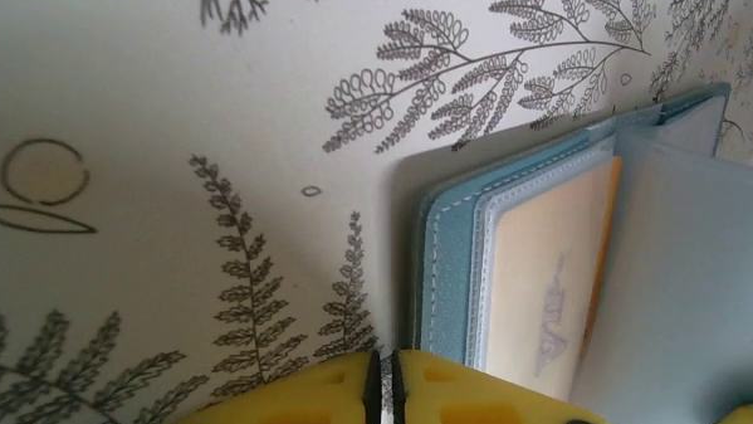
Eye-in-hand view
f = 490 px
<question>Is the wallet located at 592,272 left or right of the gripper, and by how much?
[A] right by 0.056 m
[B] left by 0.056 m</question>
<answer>[A] right by 0.056 m</answer>
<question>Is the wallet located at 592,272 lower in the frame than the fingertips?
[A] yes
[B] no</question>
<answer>[B] no</answer>
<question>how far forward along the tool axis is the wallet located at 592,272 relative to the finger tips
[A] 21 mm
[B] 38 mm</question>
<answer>[B] 38 mm</answer>
